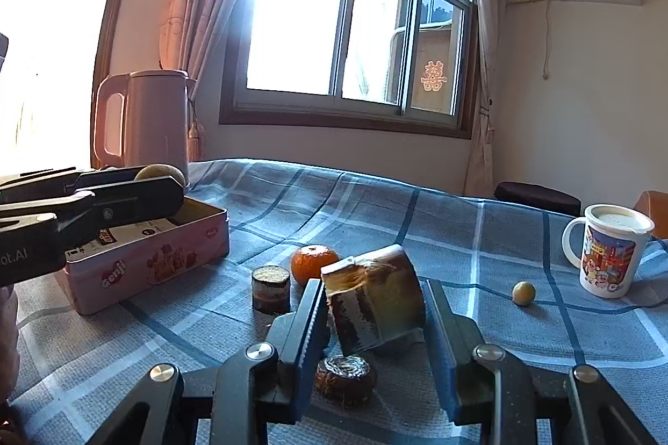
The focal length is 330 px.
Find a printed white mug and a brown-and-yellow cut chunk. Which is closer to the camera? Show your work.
Printed white mug: at (609, 255), depth ≈ 30.6 cm
Brown-and-yellow cut chunk: at (375, 303), depth ≈ 9.9 cm
Comparison: 9.9 < 30.6
Closer to the camera: brown-and-yellow cut chunk
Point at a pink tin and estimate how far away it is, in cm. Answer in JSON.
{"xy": [152, 263], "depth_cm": 25.3}
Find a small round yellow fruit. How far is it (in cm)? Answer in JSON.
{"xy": [523, 294], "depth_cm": 30.2}
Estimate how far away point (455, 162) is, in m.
2.38
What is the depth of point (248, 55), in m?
1.23
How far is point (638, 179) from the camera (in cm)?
173.8
